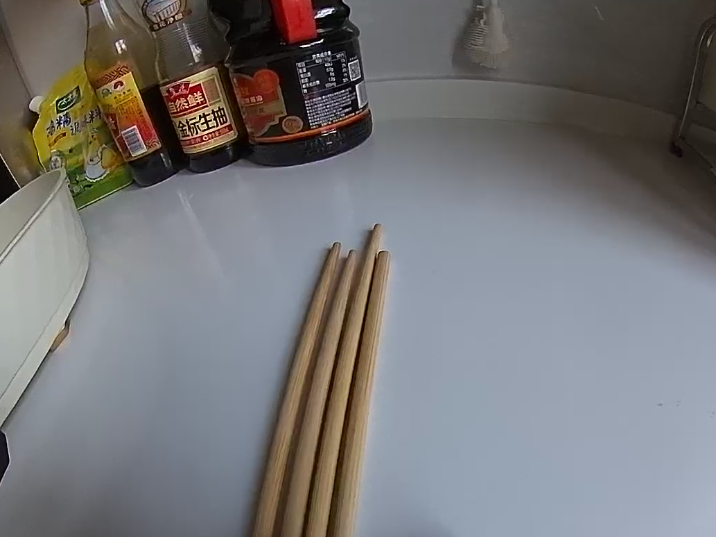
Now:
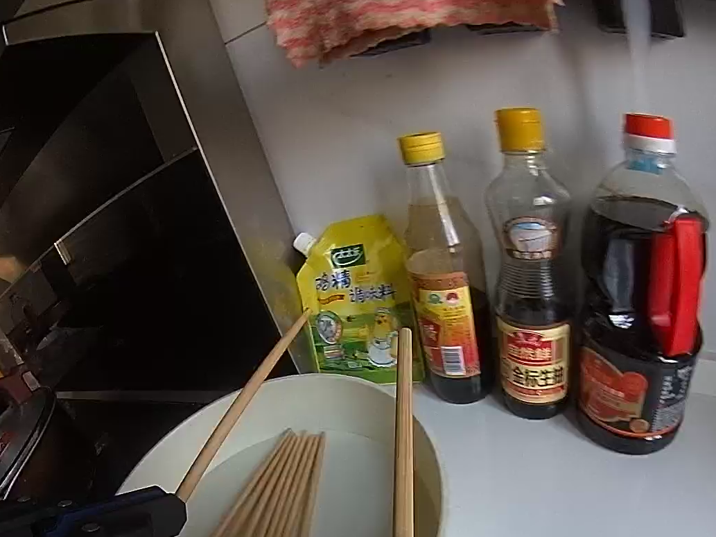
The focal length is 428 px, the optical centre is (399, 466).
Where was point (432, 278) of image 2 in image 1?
[100, 76]
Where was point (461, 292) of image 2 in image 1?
[125, 78]
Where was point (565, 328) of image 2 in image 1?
[212, 70]
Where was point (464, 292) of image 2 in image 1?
[128, 77]
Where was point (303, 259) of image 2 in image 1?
[37, 116]
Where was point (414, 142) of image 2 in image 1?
out of view
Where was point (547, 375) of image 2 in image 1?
[208, 118]
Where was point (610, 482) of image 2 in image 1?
[270, 185]
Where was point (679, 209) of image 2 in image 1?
out of view
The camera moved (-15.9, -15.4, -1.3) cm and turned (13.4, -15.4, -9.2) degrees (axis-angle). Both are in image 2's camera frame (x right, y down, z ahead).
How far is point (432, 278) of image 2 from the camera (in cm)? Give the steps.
Same point in image 1: (100, 76)
Lens distortion: too large to triangulate
Depth ≈ 30.5 cm
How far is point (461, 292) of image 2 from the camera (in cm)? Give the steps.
Same point in image 1: (125, 78)
Lens distortion: too large to triangulate
Depth ≈ 31.1 cm
